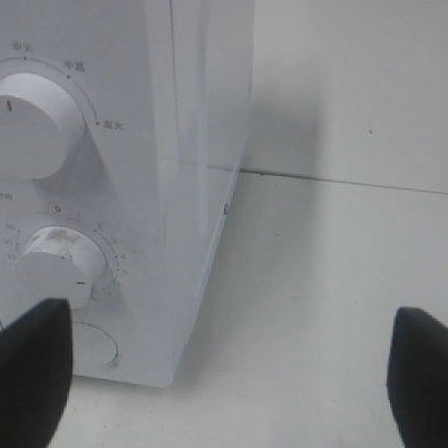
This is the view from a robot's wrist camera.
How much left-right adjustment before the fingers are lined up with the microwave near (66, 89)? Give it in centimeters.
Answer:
Left: 6.2 centimeters
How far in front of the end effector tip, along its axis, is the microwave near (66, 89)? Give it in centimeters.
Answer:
11.1 centimeters
